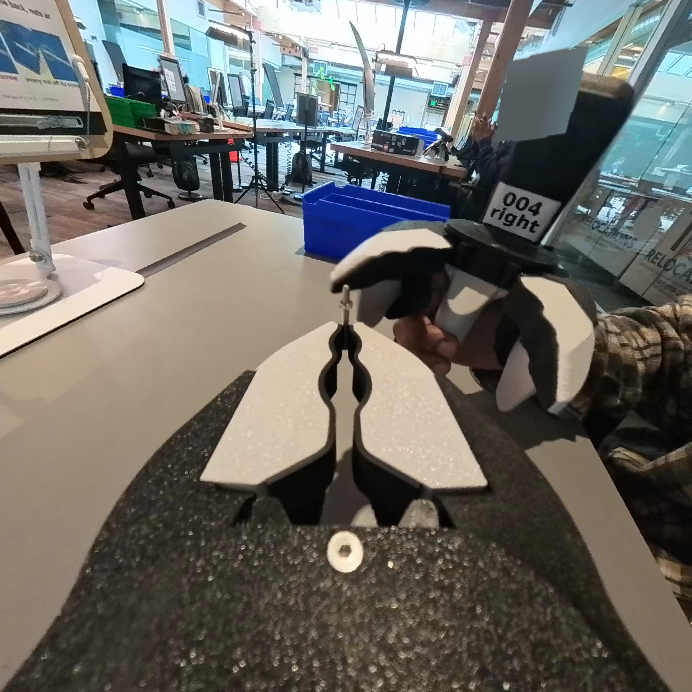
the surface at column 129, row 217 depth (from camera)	2.62 metres
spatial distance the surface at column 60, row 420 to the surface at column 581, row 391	0.48 metres
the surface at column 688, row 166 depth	2.25 metres
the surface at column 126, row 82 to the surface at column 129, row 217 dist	1.90 metres
